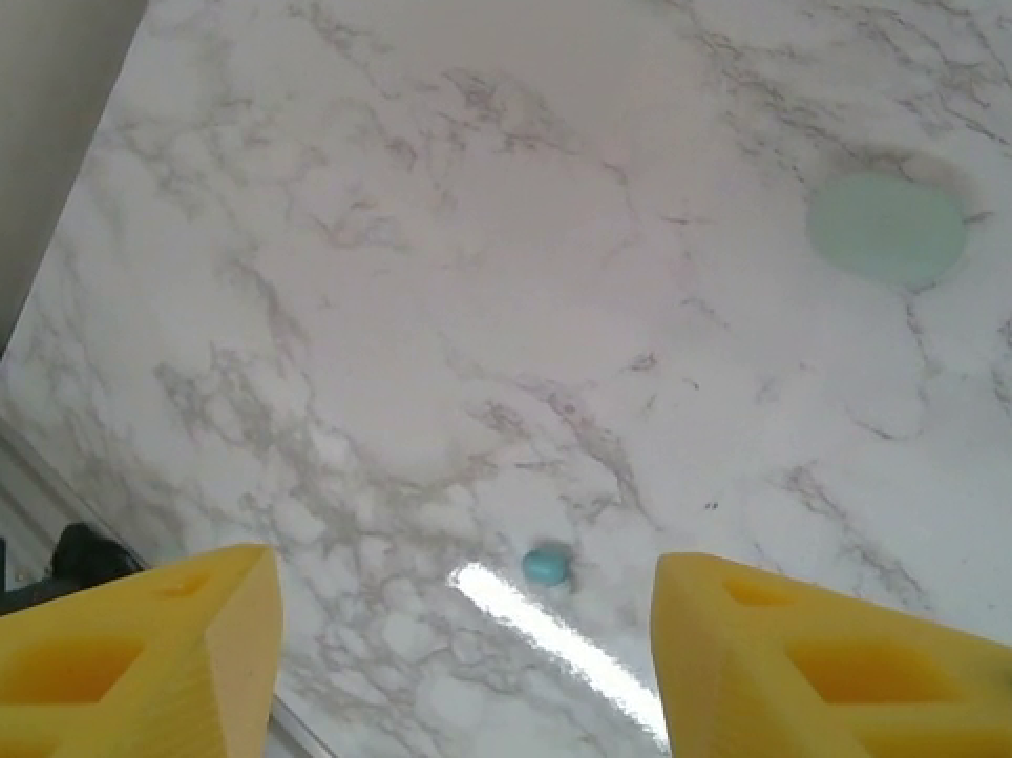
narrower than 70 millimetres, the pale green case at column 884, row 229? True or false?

True.

